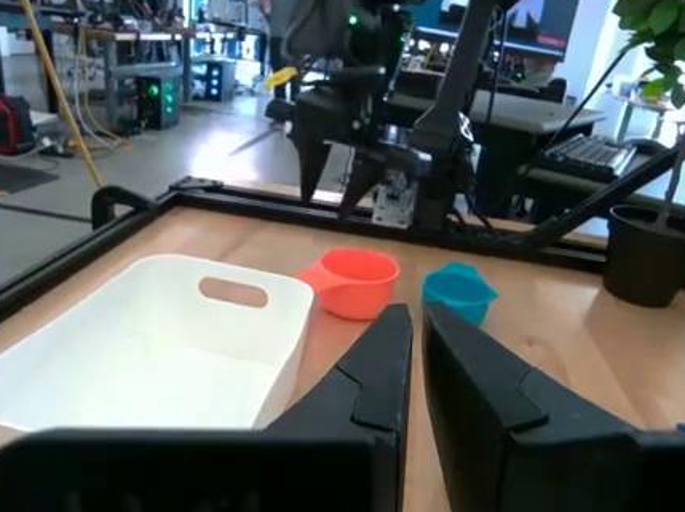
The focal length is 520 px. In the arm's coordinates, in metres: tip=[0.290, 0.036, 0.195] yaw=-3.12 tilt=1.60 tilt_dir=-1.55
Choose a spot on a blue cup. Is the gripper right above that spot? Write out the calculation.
Blue cup: pixel (455, 287)
Spot straight below the gripper: below the picture
Offset right in the picture ≈ 0.098 m
Offset up in the picture ≈ 0.395 m
Picture right, in the arm's axes = (cos(yaw), sin(yaw)) = (cos(-3.12), sin(-3.12)) = (-1.000, -0.022)
Picture up, in the arm's axes = (-sin(yaw), cos(yaw)) = (0.022, -1.000)
Move = offset right × picture right + offset up × picture up = 0.098 × (-1.000, -0.022) + 0.395 × (0.022, -1.000) = (-0.089, -0.397) m
Goal = tip + move = (0.290, 0.036) + (-0.089, -0.397) = (0.201, -0.361) m
Distance to move = √((-0.089)² + (-0.397)²) = 0.407 m
Lined up (within 0.02 m)? 0.407 ≥ 0.02, so no
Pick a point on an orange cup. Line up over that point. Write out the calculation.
Orange cup: pixel (368, 289)
Spot straight below the gripper: below the picture
Offset right in the picture ≈ 0.007 m
Offset up in the picture ≈ 0.356 m
Picture right, in the arm's axes = (cos(yaw), sin(yaw)) = (cos(-3.12), sin(-3.12)) = (-1.000, -0.022)
Picture up, in the arm's axes = (-sin(yaw), cos(yaw)) = (0.022, -1.000)
Move = offset right × picture right + offset up × picture up = 0.007 × (-1.000, -0.022) + 0.356 × (0.022, -1.000) = (0.001, -0.356) m
Goal = tip + move = (0.290, 0.036) + (0.001, -0.356) = (0.291, -0.320) m
Distance to move = √(0.001² + (-0.356)²) = 0.356 m
Lined up before moving (within 0.02 m)? 0.356 ≥ 0.02, so no
